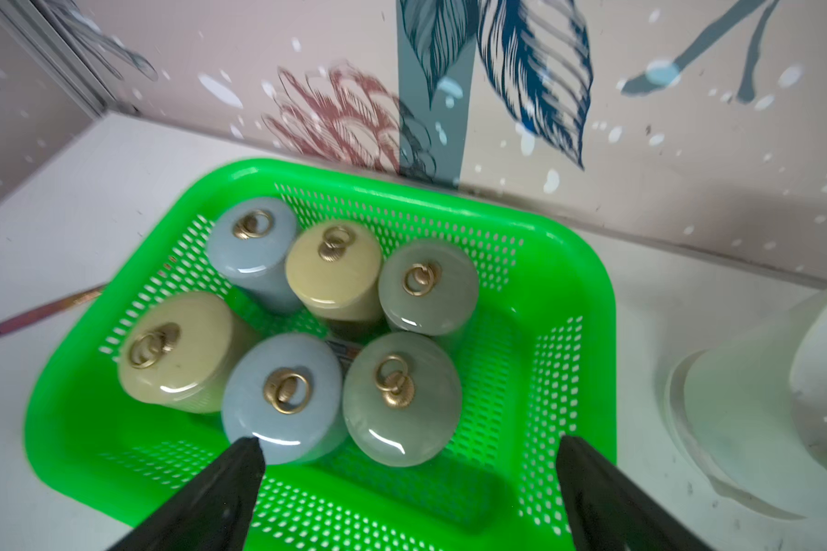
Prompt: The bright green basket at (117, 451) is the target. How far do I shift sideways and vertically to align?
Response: left: 197 mm, then down: 107 mm

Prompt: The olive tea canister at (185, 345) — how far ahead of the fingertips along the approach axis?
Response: roughly 110 mm

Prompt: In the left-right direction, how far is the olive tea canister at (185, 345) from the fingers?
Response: left: 157 mm

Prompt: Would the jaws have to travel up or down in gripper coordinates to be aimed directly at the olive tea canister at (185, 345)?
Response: down

